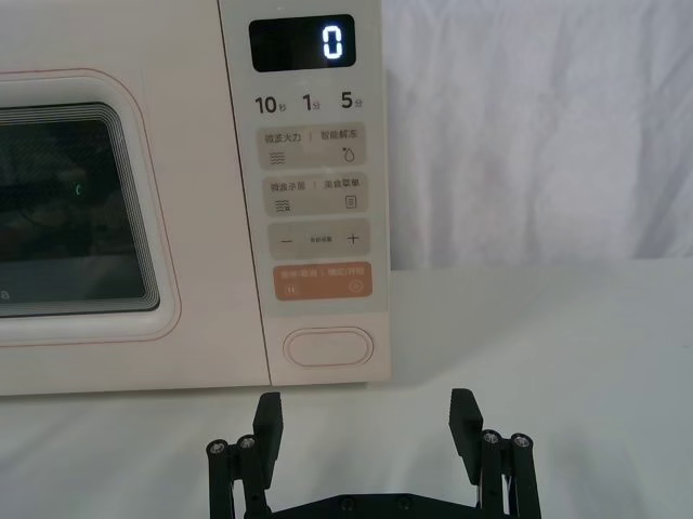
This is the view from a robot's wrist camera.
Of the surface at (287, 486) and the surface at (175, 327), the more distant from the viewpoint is the surface at (175, 327).
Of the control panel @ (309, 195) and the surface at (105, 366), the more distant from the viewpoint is the surface at (105, 366).
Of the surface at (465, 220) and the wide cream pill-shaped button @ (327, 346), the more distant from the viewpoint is the surface at (465, 220).
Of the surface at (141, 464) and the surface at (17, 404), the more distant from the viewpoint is the surface at (17, 404).
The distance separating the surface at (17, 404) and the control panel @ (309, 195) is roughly 26 centimeters.
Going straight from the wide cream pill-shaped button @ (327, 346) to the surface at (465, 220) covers 35 centimeters.
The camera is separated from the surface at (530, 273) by 47 centimeters.
